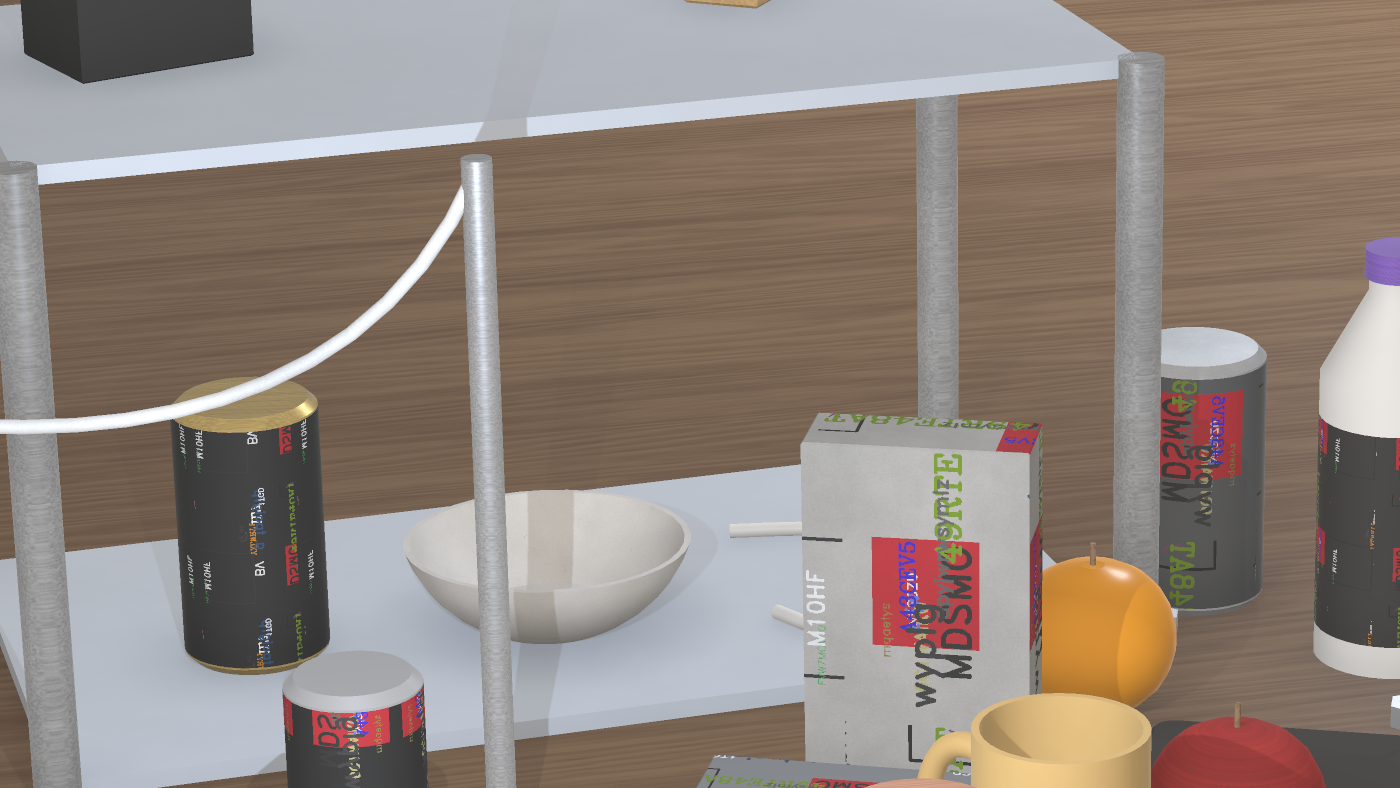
**Question:** How far away does the bowl at [555, 561] sit from the point where this was shot in metres?
**Answer:** 2.12 meters.

**Question:** Guess how far the can at [1211, 469] is from the lens. Answer in metres.
**Answer:** 2.07 meters.

**Question:** Depth to the surface at [903, 383], please. Answer in metres.
**Answer:** 2.42 meters.

**Question:** Quick check: how far is the bowl at [555, 561] from the can at [1211, 469] in metres?
**Answer:** 0.31 meters.

**Question:** Say the depth of the surface at [358, 53]. Answer in metres.
**Answer:** 1.99 meters.

**Question:** 2 meters: is the surface at [1125, 4] farther than that from the camera? Reply YES or NO.
**Answer:** YES.

